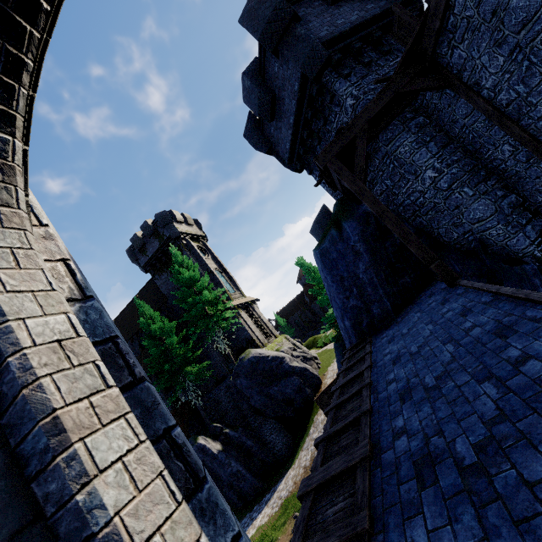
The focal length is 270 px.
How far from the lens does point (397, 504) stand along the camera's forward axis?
2.34 metres

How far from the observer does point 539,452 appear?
187cm

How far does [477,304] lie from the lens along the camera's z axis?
4812 mm

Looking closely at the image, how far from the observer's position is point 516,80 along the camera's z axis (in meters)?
5.50

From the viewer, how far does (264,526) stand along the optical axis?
53.0 ft

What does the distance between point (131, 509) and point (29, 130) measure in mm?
1443

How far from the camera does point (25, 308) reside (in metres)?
0.80

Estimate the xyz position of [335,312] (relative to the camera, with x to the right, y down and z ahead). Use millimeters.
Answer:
(2559, 1622, 10703)

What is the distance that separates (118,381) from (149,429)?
0.24m

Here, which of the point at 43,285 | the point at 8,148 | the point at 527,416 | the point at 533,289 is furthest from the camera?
the point at 533,289

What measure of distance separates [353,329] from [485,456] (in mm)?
7277

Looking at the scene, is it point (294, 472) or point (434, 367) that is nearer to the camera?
point (434, 367)

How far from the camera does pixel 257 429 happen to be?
23.9 metres

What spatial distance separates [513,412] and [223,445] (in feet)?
83.3

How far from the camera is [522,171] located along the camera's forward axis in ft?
24.0

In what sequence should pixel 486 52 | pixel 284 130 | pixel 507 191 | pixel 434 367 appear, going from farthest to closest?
pixel 284 130 > pixel 507 191 > pixel 486 52 > pixel 434 367

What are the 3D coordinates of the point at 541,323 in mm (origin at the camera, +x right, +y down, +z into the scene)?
(3060, 589, 3064)

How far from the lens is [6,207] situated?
932mm

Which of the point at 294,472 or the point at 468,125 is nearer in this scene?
the point at 468,125

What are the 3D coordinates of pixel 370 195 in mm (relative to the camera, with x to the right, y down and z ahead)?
(2747, -2092, 7480)

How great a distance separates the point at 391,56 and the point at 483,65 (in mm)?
5175

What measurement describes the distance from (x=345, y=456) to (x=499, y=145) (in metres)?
8.63

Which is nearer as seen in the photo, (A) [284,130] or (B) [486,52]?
(B) [486,52]
